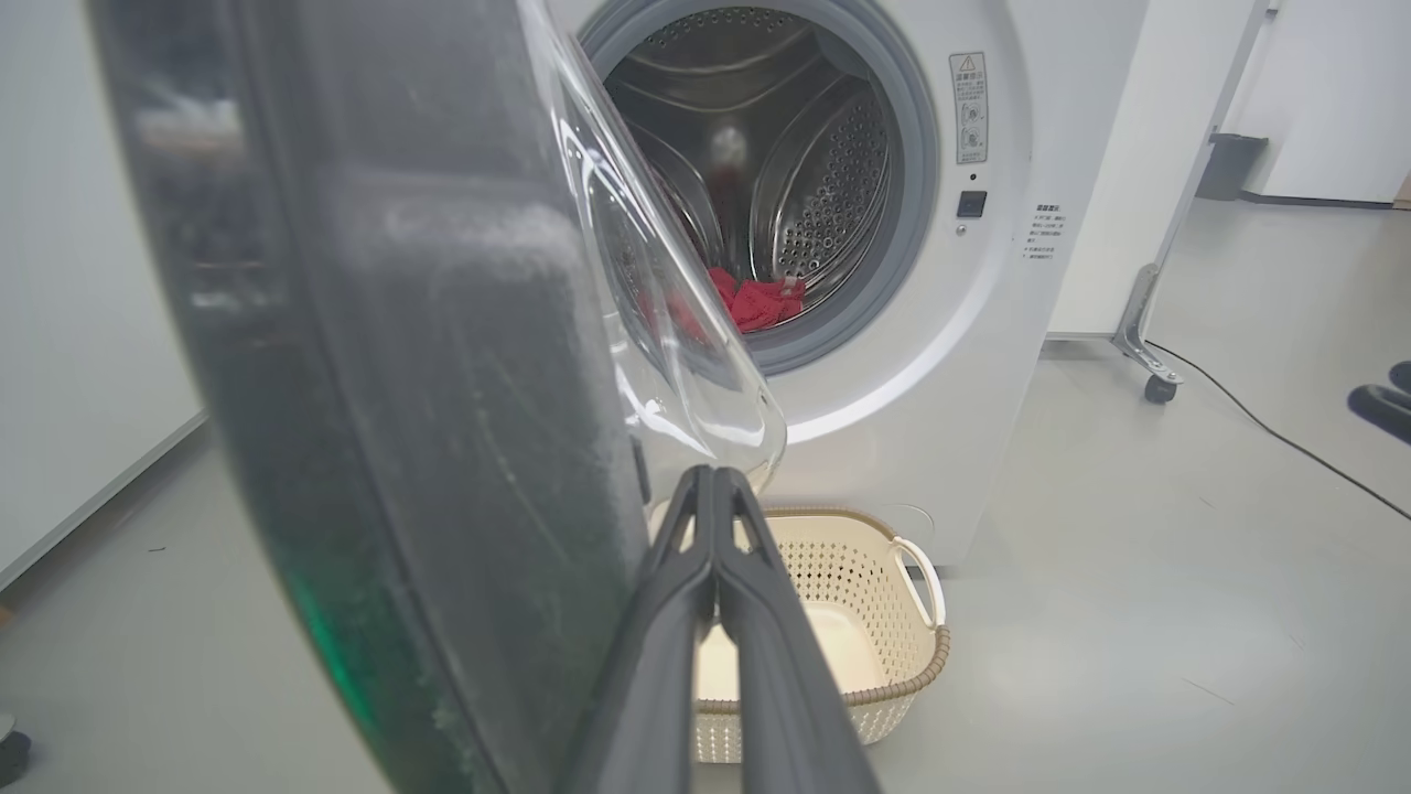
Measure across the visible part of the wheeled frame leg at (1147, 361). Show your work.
Actual span: about 22.9 cm
Endpoints: (1132, 291), (1157, 403)
Span in pixels = sqrt((1157 - 1132)^2 + (403 - 291)^2) = 115 px
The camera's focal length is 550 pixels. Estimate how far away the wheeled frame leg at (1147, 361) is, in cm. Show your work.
Depth = focal length * actual span / span in pixels = 550 * 22.9 / 115 = 109.5 cm
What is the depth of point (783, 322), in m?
0.547
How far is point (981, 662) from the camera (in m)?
0.573
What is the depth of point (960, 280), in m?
0.472
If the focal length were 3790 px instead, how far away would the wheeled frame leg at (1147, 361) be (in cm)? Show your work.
Depth = focal length * actual span / span in pixels = 3790 * 22.9 / 115 = 754.7 cm
